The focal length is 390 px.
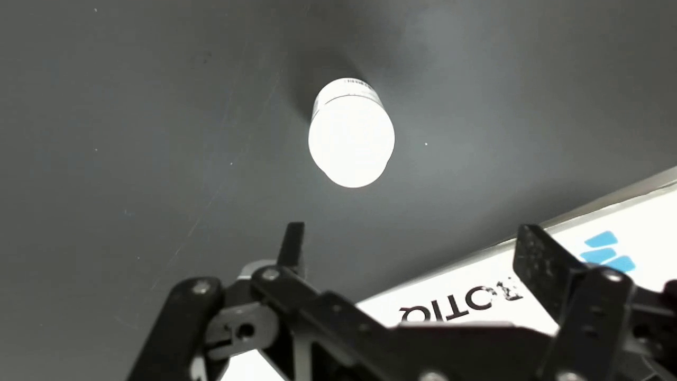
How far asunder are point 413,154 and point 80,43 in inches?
10.72

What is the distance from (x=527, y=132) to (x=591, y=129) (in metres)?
0.06

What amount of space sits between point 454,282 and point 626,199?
17.5 centimetres

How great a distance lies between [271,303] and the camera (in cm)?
10.4

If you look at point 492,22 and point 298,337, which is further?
point 492,22

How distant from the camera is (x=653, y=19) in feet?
0.97

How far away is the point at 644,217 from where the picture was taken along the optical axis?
348mm

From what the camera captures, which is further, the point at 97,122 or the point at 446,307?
the point at 446,307

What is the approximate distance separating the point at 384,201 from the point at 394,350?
28.1 cm

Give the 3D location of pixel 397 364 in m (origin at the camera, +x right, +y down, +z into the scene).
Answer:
(0.011, 0.032, 0.073)

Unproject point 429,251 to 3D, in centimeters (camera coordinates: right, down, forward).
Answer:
(8.8, 5.8, 38.2)

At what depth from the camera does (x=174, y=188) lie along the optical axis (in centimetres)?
34.5

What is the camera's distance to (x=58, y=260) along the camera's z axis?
1.239 feet

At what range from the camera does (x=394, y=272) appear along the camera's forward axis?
0.39 m

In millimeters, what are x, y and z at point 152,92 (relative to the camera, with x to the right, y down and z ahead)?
(-148, -79, 306)

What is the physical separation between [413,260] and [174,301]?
1.018 ft

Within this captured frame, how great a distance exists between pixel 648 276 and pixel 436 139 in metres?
0.21

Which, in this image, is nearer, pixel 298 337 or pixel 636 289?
pixel 298 337

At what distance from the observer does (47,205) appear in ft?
1.15

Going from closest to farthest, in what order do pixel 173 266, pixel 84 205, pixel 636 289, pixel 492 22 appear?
pixel 636 289, pixel 492 22, pixel 84 205, pixel 173 266

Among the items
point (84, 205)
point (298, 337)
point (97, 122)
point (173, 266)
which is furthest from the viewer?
point (173, 266)

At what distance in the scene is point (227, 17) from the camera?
283 mm

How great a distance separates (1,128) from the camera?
317 millimetres
